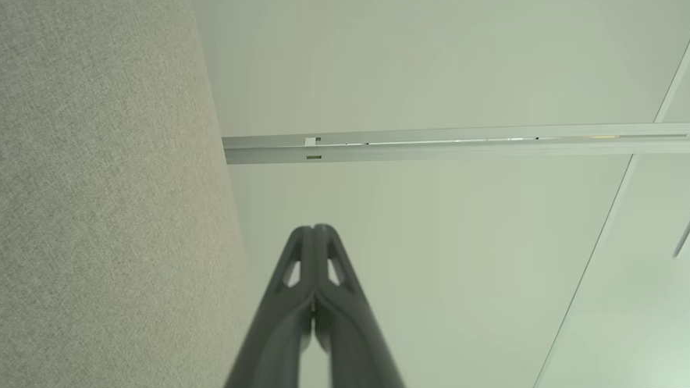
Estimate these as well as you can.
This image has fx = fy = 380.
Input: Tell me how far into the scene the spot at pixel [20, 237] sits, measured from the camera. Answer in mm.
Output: Close to 174 mm.
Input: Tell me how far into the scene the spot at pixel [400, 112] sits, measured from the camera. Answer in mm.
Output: Close to 859 mm.
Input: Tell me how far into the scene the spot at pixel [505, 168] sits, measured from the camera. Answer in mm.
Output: Close to 950 mm.
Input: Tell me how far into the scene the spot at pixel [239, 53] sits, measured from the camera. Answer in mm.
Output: Close to 770 mm.
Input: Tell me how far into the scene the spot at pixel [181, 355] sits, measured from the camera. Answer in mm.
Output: Close to 349 mm.
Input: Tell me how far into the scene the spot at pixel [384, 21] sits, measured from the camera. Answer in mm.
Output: Close to 756 mm.
